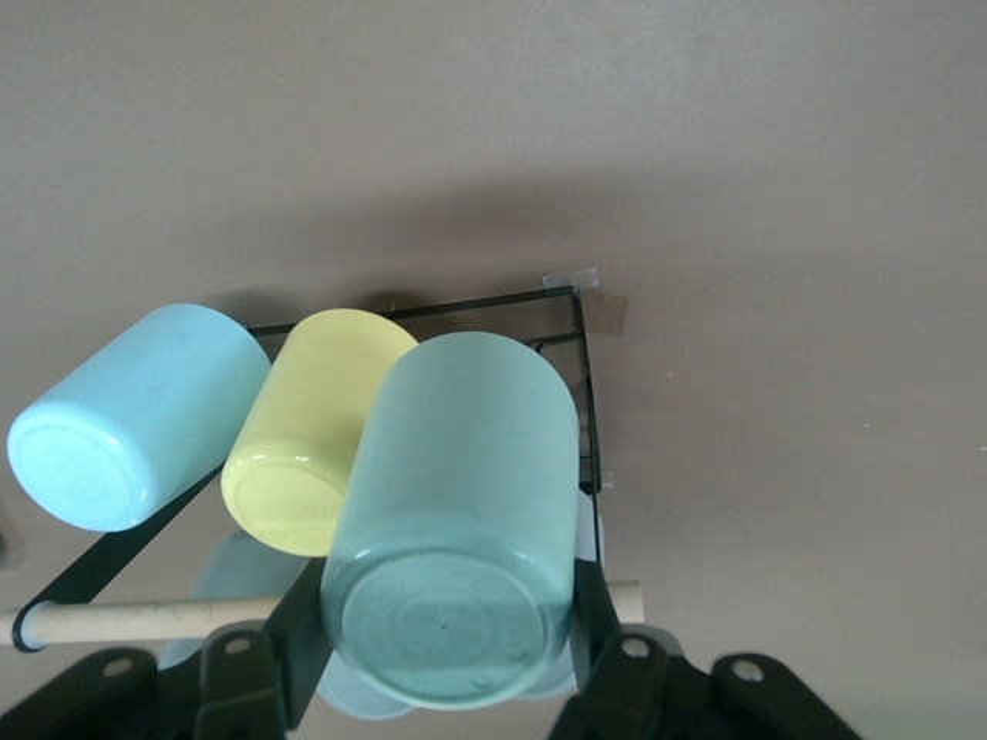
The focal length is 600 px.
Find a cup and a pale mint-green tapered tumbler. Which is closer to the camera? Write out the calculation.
Cup: pixel (148, 415), depth ≈ 22.0 cm
Pale mint-green tapered tumbler: pixel (448, 585), depth ≈ 12.2 cm
Depths: 12.2 < 22.0
Closer to the camera: pale mint-green tapered tumbler
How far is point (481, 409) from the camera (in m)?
0.154
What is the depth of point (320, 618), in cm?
13.6
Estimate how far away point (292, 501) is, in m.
0.213
